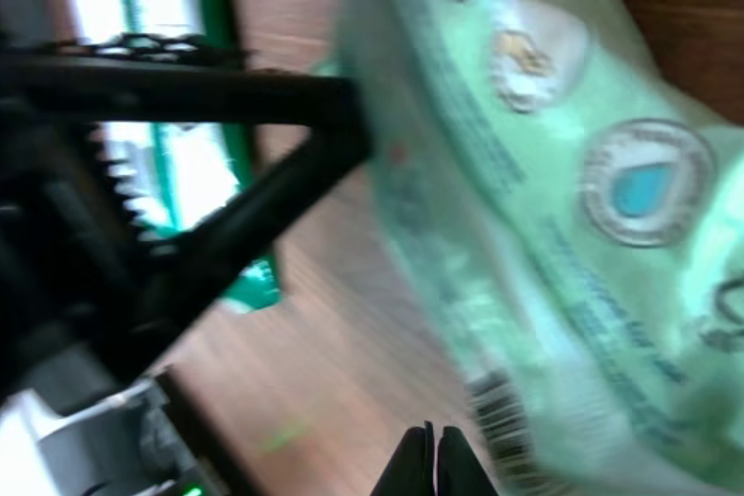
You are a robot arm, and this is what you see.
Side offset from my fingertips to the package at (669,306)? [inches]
Should be 1.4 in to the right.

